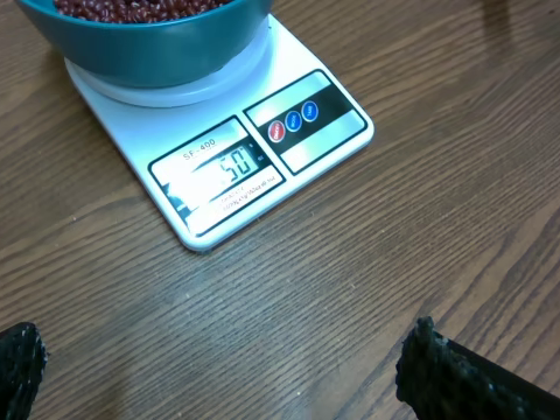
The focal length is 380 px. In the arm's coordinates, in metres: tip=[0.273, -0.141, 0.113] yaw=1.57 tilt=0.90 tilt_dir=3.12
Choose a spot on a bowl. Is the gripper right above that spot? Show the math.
Bowl: at (161, 54)
Going straight down, the gripper lands at: (222, 369)
Error right in the image ~ -0.032 m
Error up in the image ~ 0.139 m
Image right, in the arm's axes = (cos(yaw), sin(yaw)) = (cos(1.57), sin(1.57)) = (0.001, 1.000)
Image up, in the arm's axes = (-sin(yaw), cos(yaw)) = (-1.000, 0.001)
Move = error right * image right + error up * image up = -0.032 * (0.001, 1.000) + 0.139 * (-1.000, 0.001) = (-0.139, -0.032) m
Goal = tip + move = (0.273, -0.141) + (-0.139, -0.032) = (0.134, -0.173) m
Distance to move = sqrt((-0.139)**2 + (-0.032)**2) = 0.143 m
Lined up (within 0.02 m)? 0.143 >= 0.02, so no
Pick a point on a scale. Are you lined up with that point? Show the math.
Scale: at (231, 138)
Going straight down, the gripper lands at: (222, 369)
Error right in the image ~ 0.004 m
Error up in the image ~ 0.135 m
Image right, in the arm's axes = (cos(yaw), sin(yaw)) = (cos(1.57), sin(1.57)) = (0.001, 1.000)
Image up, in the arm's axes = (-sin(yaw), cos(yaw)) = (-1.000, 0.001)
Move = error right * image right + error up * image up = 0.004 * (0.001, 1.000) + 0.135 * (-1.000, 0.001) = (-0.135, 0.004) m
Goal = tip + move = (0.273, -0.141) + (-0.135, 0.004) = (0.138, -0.137) m
Distance to move = sqrt((-0.135)**2 + 0.004**2) = 0.135 m
Lined up (within 0.02 m)? 0.135 >= 0.02, so no
